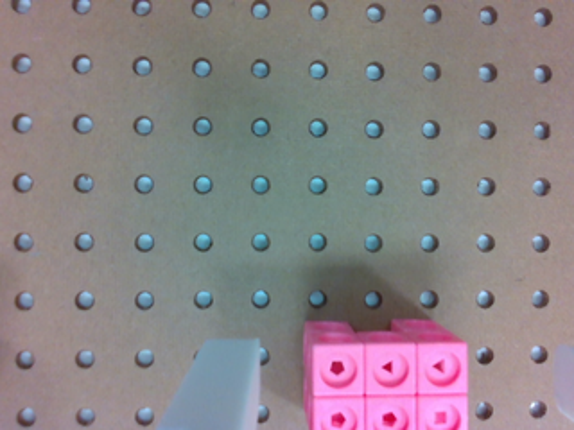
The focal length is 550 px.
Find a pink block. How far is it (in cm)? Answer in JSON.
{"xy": [390, 352], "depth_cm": 19.5}
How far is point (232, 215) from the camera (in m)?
0.229
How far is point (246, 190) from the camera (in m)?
0.229
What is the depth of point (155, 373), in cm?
22.8
